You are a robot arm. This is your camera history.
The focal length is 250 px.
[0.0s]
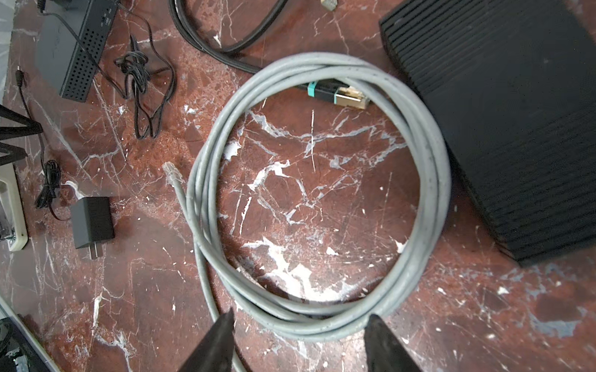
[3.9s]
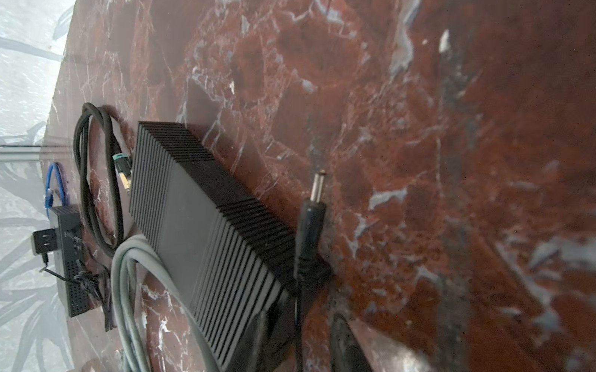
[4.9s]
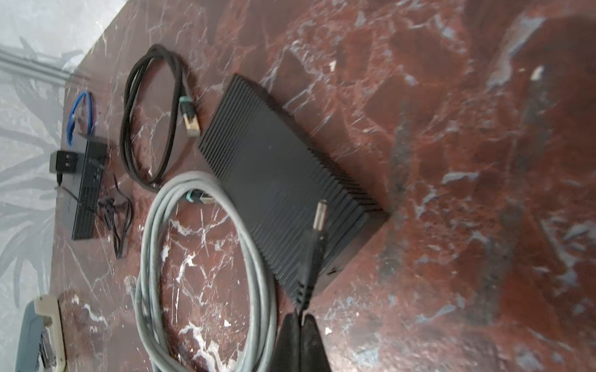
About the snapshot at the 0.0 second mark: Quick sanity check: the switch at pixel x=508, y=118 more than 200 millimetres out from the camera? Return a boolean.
False
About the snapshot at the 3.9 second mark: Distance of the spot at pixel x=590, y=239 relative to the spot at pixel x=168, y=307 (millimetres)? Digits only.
257
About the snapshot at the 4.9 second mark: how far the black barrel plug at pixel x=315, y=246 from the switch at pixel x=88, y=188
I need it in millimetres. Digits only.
482
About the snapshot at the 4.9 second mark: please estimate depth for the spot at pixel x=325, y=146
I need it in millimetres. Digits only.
165
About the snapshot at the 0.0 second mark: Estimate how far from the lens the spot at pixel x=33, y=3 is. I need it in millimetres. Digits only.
403
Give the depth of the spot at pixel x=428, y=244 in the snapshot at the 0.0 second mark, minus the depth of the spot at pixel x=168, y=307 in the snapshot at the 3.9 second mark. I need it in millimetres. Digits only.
-81
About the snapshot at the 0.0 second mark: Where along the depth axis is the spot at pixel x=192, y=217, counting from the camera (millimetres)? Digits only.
212
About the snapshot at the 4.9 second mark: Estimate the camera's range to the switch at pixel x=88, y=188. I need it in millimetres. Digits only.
414
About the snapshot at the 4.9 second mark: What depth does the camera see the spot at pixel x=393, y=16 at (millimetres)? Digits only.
143
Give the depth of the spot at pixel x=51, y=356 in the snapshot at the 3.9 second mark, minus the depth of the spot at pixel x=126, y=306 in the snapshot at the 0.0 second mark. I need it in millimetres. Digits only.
327
